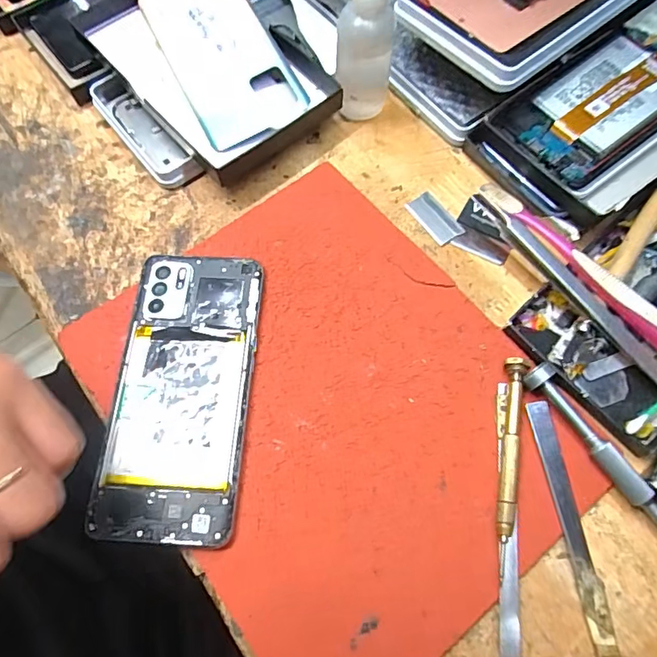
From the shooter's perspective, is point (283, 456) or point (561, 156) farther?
point (561, 156)

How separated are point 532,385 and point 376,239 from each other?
12.5cm

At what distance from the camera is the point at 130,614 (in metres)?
0.363

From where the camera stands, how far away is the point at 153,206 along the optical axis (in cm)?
32.9

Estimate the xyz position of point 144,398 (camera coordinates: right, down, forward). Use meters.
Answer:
(-0.099, 0.038, 0.267)

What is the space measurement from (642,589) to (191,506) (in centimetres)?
22.3

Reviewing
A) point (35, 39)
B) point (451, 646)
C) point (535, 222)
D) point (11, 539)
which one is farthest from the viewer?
point (35, 39)

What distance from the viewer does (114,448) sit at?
0.845 ft

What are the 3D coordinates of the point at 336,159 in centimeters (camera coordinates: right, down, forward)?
(0.5, -11.7, 34.2)

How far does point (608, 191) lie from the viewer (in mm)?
301

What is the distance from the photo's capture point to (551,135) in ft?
1.000

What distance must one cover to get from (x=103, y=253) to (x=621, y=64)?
0.348 m

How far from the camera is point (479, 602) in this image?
23.6 cm

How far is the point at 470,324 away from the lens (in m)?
0.288

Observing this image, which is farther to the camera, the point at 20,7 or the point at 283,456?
the point at 20,7

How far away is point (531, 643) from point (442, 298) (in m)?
0.179

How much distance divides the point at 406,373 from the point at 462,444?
48 mm

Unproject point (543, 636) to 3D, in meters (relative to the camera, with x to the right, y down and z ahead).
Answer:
(0.101, 0.145, 0.233)

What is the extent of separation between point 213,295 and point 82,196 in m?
0.127

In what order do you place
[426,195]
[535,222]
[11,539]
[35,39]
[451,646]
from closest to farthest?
[11,539], [451,646], [535,222], [426,195], [35,39]

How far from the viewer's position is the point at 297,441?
0.265m

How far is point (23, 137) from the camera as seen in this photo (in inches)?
13.78

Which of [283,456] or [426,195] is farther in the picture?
[426,195]
